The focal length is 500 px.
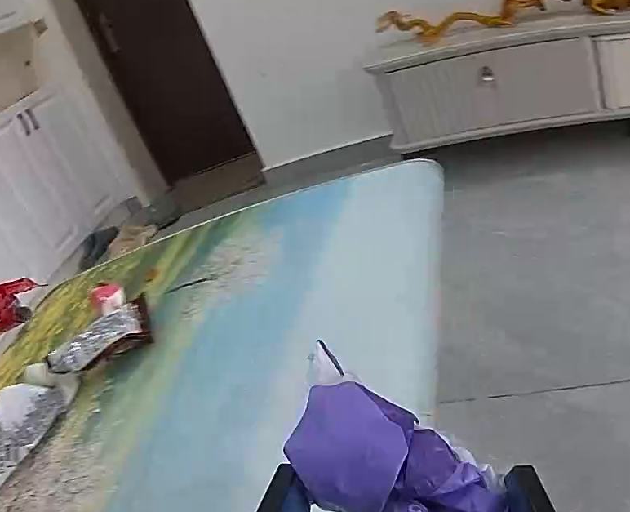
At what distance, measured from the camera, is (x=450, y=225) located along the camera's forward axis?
1264mm

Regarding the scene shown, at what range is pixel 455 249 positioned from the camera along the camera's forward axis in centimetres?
116.4

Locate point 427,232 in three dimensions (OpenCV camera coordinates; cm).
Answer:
(8.0, -1.8, 35.6)

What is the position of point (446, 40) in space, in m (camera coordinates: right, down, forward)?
(0.349, -0.640, 1.335)

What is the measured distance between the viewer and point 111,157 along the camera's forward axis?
8.705ft

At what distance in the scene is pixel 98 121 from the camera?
2541mm

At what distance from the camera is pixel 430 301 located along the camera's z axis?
0.291 m

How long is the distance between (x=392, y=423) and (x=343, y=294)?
22.8 centimetres

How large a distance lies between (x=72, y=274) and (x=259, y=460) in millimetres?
2455

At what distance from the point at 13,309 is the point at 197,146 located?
2681mm

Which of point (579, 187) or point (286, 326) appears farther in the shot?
point (579, 187)

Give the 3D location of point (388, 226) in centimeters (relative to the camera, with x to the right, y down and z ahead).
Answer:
(5.5, -2.3, 38.5)

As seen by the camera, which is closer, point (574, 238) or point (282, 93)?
point (574, 238)

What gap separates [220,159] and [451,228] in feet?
5.967

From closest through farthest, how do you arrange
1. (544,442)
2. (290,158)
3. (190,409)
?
(190,409), (544,442), (290,158)

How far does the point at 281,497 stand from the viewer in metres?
0.096

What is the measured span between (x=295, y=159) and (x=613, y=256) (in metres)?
1.303

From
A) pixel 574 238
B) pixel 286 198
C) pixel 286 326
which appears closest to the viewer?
pixel 286 326

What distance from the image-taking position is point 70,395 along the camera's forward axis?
1.265ft

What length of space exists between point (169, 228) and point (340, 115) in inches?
37.76

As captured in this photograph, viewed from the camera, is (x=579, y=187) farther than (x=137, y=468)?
Yes

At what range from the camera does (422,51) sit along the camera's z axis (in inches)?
52.32

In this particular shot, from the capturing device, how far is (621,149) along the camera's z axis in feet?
4.220
